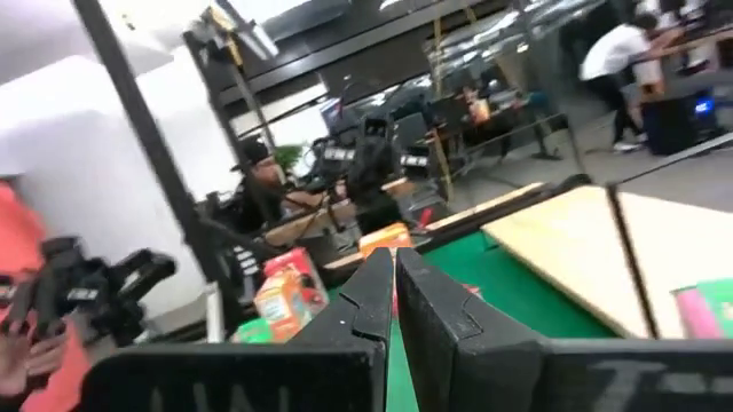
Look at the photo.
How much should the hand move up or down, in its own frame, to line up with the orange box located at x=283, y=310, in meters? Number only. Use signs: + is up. -0.25
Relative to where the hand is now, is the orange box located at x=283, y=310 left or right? left
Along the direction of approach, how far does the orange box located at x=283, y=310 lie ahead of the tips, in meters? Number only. 0.32
